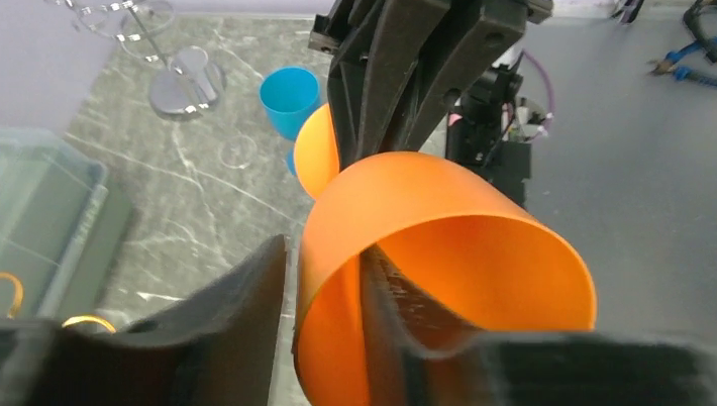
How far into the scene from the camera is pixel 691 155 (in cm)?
67.5

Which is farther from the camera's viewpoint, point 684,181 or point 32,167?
point 684,181

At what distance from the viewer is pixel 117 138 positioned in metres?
0.779

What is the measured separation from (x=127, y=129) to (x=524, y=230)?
0.816 metres

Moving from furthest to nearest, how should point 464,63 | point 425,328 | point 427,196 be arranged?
point 464,63
point 427,196
point 425,328

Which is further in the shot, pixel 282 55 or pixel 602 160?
pixel 282 55

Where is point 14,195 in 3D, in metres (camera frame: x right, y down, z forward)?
(-0.407, -0.009, 0.493)

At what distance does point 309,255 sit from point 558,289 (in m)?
0.080

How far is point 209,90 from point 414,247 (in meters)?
0.730

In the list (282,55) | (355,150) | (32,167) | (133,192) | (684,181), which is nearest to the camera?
(355,150)

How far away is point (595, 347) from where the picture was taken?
3.5cm

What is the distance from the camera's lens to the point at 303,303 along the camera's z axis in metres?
0.122

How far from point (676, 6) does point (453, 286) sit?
916 millimetres

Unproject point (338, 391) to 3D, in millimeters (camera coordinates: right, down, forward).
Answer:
(-7, 63, 146)

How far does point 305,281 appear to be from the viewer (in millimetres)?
126

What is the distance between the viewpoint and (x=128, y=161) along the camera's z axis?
2.474 feet

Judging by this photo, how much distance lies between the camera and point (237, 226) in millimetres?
676

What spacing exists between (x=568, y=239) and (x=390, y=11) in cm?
55.7

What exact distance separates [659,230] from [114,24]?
1063mm

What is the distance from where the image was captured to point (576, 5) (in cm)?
83.7

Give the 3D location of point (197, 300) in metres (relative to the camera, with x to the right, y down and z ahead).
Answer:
(-0.033, 0.020, 0.088)

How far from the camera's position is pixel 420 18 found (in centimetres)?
16.5

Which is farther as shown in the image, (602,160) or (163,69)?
(163,69)
